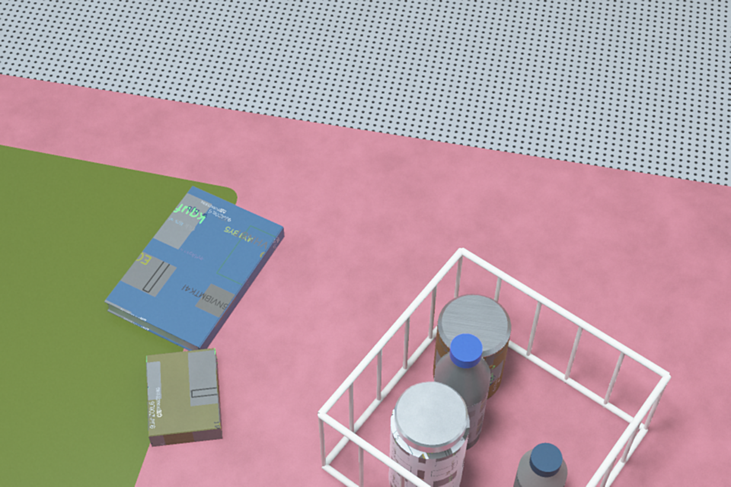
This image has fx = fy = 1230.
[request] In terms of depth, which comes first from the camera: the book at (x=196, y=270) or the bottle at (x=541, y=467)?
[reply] The bottle
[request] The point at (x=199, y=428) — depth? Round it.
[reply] Approx. 1.3 m
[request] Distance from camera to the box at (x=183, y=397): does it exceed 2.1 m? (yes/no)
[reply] No
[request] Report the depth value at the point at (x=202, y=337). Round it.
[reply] Approx. 1.3 m
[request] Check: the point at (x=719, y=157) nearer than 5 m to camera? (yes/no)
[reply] Yes
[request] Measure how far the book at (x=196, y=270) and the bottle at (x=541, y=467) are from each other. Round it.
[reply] Approx. 0.5 m
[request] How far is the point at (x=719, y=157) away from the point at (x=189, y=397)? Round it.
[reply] Approx. 1.6 m
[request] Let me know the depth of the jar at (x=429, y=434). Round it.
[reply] Approx. 1.1 m
